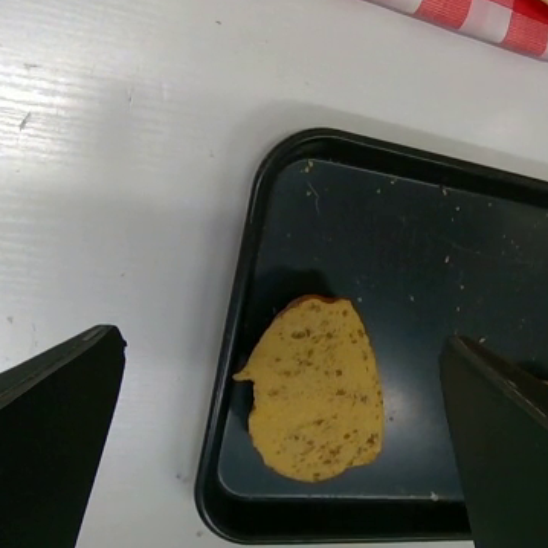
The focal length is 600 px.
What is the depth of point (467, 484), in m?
0.125
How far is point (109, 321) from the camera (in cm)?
31.8
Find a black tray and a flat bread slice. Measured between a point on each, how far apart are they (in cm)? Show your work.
Black tray: at (270, 177), depth: about 31.4 cm
Flat bread slice: at (315, 408), depth: about 34.1 cm
Offset in the image plane: about 12.8 cm
Depth offset = 34.1 - 31.4 = 2.7 cm
Total distance = sqrt(offset in the image plane^2 + depth offset^2) = sqrt(12.8^2 + 2.7^2) = 13.1 cm
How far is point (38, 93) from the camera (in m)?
0.283
